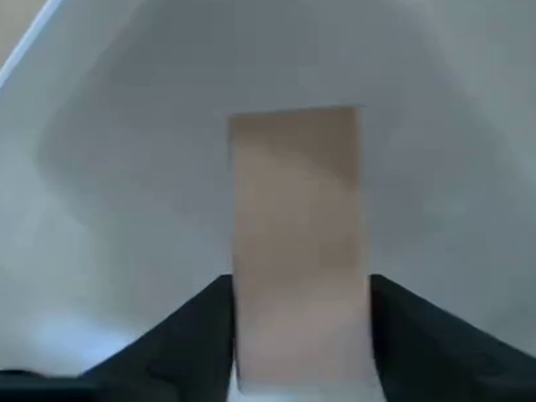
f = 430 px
Question: Verify: width of the plain light-wood bar at [294, 206] > 0.065 meters?
Answer: nope

Question: Report the longest visible dimension of the plain light-wood bar at [294, 206]. (in metres)
Answer: 0.058 meters

Question: Can you tell how far the plain light-wood bar at [294, 206] is from the camera? (in metres)
Answer: 0.089 meters

